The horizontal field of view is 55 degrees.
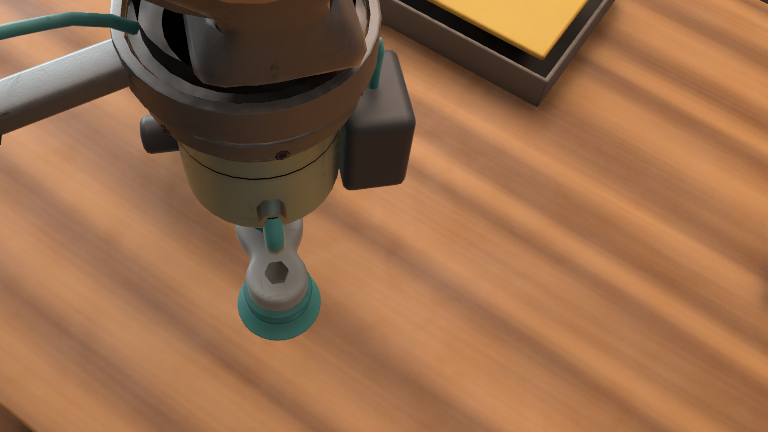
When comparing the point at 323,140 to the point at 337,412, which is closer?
the point at 323,140

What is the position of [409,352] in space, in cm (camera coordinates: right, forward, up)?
(1.4, 39.4, -7.3)

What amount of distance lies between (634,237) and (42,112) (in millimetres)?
356

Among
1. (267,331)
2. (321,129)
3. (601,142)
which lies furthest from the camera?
(601,142)

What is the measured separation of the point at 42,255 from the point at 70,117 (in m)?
0.097

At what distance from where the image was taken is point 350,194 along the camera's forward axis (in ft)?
1.451

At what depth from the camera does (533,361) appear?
39.7 cm

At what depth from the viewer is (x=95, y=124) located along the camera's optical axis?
45.3 cm

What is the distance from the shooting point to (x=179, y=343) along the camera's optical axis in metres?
0.385

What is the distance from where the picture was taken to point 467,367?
0.392m

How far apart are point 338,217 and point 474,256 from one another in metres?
0.083

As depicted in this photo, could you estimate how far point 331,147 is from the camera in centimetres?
22.4

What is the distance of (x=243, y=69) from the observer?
0.163 m

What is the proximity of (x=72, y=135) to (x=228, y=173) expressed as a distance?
0.279 meters

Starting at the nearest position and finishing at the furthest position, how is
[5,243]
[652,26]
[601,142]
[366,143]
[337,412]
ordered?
[366,143]
[337,412]
[5,243]
[601,142]
[652,26]

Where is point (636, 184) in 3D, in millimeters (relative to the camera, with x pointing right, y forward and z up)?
(160, 464, 20)

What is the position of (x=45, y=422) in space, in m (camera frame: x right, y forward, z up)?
(-0.166, 0.359, -0.101)

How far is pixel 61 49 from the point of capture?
481mm

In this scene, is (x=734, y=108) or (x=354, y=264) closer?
(x=354, y=264)

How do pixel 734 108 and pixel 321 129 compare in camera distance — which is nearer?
pixel 321 129

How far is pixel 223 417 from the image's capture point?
0.367 metres

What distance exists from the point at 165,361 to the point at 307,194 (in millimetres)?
192

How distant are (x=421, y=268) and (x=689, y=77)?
0.824ft
